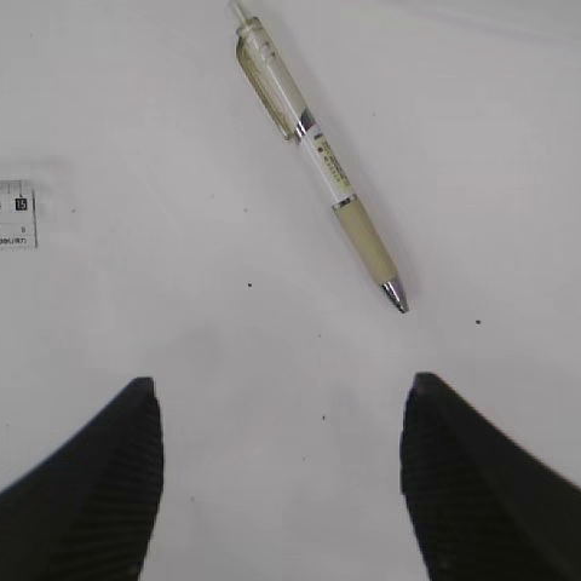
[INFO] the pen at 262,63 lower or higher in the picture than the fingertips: Higher.
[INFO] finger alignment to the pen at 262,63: 0 centimeters left and 5 centimeters up.
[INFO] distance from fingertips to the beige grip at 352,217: 14 centimeters.
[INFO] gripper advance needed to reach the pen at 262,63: 16 centimeters.
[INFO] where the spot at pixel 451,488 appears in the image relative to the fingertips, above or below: Below.
